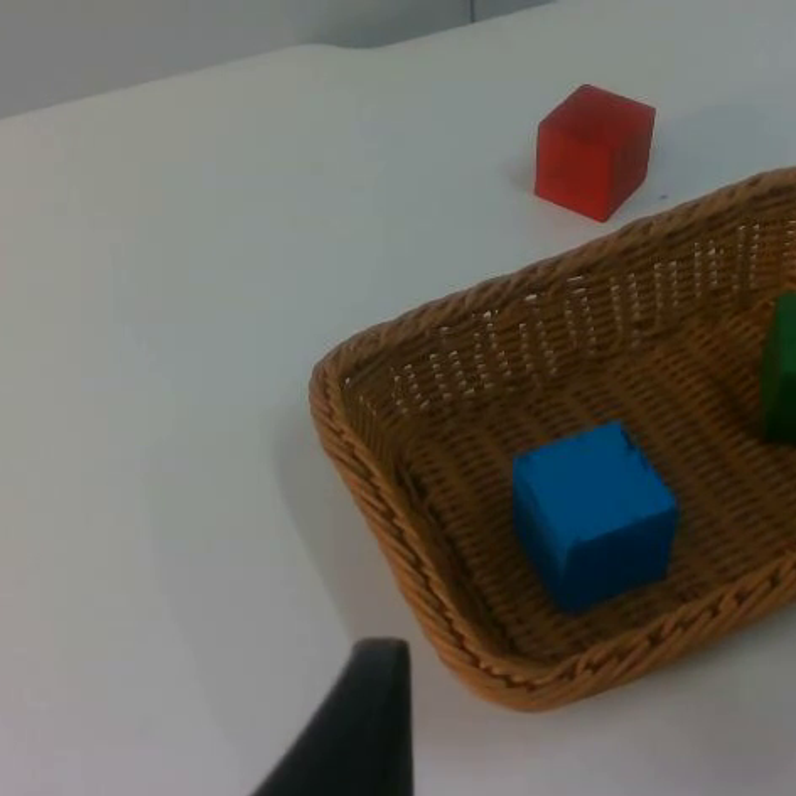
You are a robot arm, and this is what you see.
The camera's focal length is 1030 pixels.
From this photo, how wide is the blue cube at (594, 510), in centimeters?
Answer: about 6.5 cm
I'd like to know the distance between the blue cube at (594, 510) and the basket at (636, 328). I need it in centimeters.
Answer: about 14.7 cm
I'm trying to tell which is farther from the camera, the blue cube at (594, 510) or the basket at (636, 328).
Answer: the basket
